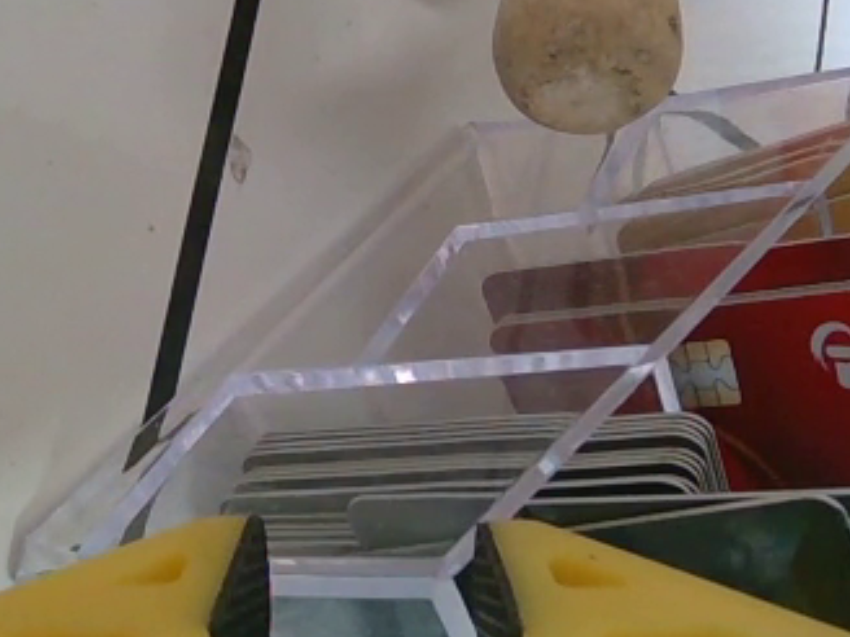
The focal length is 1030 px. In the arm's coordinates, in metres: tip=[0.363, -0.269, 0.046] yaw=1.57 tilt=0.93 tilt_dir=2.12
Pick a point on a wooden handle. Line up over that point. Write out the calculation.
Wooden handle: pixel (592, 3)
Where the gripper would land: (366, 565)
Gap right in the picture ≈ 0.035 m
Gap up in the picture ≈ 0.054 m
Picture right, in the arm's axes = (cos(yaw), sin(yaw)) = (cos(1.57), sin(1.57)) = (0.001, 1.000)
Picture up, in the arm's axes = (-sin(yaw), cos(yaw)) = (-1.000, 0.001)
Move = gap right × picture right + gap up × picture up = 0.035 × (0.001, 1.000) + 0.054 × (-1.000, 0.001) = (-0.054, 0.035) m
New position = tip + move = (0.363, -0.269) + (-0.054, 0.035) = (0.309, -0.234) m
Distance to move = √((-0.054)² + 0.035²) = 0.064 m
Lined up before moving (within 0.02 m)? 0.064 ≥ 0.02, so no
